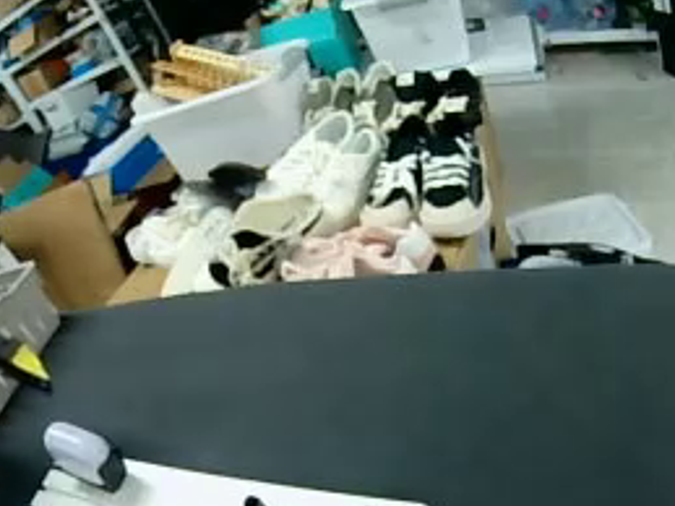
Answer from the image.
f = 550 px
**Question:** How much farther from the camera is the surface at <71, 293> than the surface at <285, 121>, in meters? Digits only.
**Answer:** 0.38

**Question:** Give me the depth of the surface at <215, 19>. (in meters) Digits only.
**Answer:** 3.75

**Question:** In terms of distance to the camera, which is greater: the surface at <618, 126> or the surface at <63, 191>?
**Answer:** surface at <618, 126>

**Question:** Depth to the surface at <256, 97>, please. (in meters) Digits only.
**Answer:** 1.18

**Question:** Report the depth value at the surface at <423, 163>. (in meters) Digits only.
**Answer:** 0.91

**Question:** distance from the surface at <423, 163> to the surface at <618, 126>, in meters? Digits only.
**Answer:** 1.56

